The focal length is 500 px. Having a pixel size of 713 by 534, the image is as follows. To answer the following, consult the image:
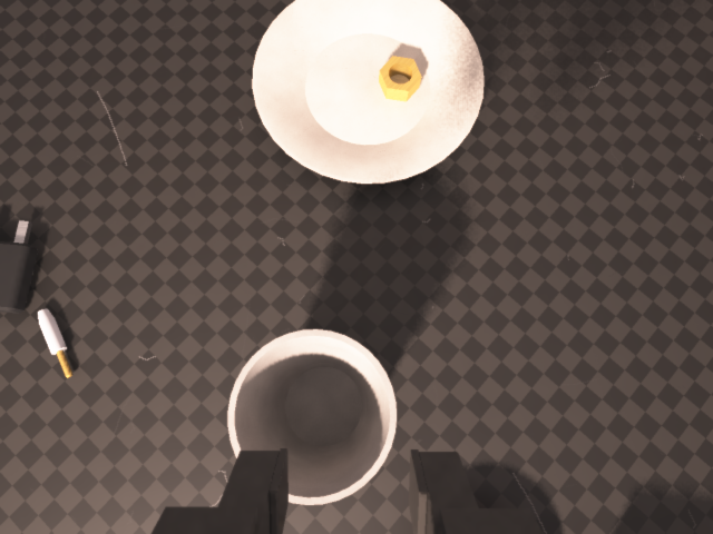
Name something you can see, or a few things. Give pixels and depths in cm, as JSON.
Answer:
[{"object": "nut", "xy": [402, 69], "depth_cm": 35.6}, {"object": "cup", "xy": [315, 412], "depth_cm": 30.9}, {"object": "plate", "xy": [344, 92], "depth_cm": 35.9}, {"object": "plug", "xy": [54, 338], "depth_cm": 31.4}]

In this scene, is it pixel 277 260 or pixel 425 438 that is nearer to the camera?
pixel 425 438

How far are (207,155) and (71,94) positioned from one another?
11.2cm

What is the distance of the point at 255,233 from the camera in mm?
339

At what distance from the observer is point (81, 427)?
0.31 meters

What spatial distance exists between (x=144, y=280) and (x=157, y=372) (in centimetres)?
6.1

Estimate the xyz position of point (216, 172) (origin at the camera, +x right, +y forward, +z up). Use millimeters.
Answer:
(-97, 349, 66)

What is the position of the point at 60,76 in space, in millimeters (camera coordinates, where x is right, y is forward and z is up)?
(-216, 366, 139)

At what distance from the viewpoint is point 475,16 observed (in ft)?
1.24

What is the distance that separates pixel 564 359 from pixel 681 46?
25.5 cm

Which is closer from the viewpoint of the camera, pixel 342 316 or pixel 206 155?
pixel 342 316

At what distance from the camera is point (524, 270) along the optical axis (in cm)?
33.4

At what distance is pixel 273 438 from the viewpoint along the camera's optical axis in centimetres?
26.8

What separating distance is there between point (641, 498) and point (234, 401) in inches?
9.90

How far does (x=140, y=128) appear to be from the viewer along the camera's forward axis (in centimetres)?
35.6

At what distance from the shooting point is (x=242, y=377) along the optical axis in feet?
0.75

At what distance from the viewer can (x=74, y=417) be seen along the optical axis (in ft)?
1.02

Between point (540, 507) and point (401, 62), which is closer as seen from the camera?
point (540, 507)
